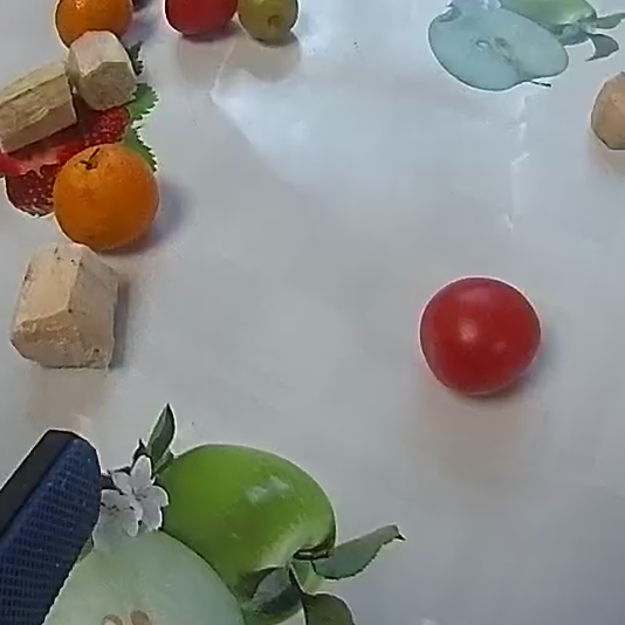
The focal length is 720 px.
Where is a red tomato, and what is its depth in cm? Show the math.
Pixel: (476, 324)
Opposite edges: (420, 336), (540, 336)
Size in the image = 540 - 420 = 120 px
Physical size ~ 3.2 cm
Depth = focal length * physical size / size in the image = 720 * 3.2 / 120 = 19.2 cm
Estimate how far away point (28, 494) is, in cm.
8.7
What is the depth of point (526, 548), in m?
0.17
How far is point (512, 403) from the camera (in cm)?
19.9
